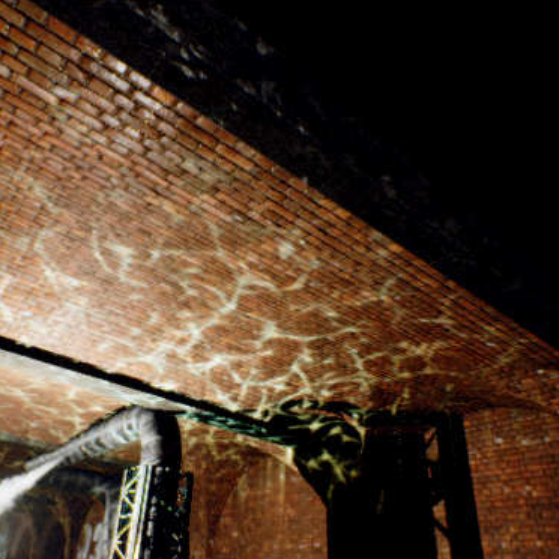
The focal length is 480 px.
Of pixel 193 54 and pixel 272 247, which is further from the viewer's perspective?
pixel 272 247

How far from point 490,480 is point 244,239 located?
19.1 feet

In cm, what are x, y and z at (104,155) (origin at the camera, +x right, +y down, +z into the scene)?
(-131, -91, 357)

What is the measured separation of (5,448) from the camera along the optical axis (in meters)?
12.1

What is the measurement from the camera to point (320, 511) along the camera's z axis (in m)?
9.55

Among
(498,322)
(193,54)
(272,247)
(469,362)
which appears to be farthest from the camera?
(469,362)

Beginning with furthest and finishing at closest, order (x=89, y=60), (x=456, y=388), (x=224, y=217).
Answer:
(x=456, y=388), (x=224, y=217), (x=89, y=60)

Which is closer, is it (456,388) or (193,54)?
(193,54)

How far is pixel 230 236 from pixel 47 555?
925 inches

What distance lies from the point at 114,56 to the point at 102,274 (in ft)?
9.48

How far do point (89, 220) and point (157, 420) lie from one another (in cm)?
386

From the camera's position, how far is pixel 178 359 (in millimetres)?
6419

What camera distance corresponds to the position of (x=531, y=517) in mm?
6854

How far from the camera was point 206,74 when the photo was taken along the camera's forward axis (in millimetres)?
2643

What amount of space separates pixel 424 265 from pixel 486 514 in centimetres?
509

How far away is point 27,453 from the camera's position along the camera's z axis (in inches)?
487

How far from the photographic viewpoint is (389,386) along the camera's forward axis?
24.2 feet

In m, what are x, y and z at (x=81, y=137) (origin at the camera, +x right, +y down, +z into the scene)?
(-1.42, -1.00, 3.42)

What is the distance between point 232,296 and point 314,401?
123 inches

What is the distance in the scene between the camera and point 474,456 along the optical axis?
7814mm

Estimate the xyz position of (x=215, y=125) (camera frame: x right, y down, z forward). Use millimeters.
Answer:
(-389, -885, 2906)

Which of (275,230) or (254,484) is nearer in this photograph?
(275,230)

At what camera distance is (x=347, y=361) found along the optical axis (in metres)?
6.68
